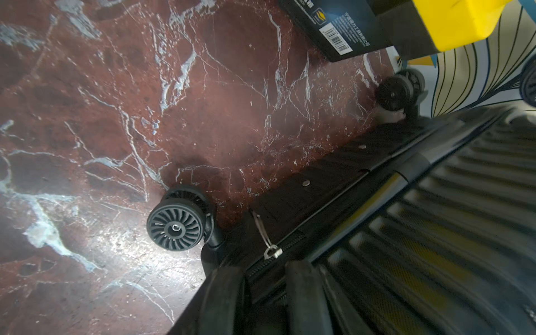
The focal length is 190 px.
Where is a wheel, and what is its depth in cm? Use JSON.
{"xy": [176, 220], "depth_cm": 17.2}
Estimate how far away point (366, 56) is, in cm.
29.3
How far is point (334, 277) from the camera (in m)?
0.128
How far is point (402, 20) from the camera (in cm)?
14.7
